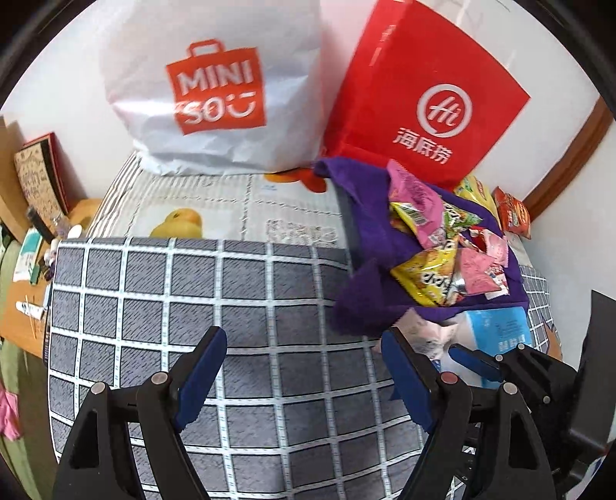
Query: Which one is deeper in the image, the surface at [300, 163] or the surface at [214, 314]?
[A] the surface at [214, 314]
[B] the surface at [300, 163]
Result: B
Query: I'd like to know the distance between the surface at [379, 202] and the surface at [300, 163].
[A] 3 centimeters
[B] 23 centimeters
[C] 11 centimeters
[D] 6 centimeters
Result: C
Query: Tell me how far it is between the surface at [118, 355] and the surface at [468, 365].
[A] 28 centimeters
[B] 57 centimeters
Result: A
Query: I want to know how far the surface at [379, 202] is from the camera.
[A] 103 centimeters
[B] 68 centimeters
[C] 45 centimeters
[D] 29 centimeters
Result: D
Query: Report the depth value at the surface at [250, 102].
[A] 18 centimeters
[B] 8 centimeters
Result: A
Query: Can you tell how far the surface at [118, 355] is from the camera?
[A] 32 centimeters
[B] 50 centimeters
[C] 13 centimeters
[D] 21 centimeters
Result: C
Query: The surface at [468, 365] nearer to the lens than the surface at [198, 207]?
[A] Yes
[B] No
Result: A
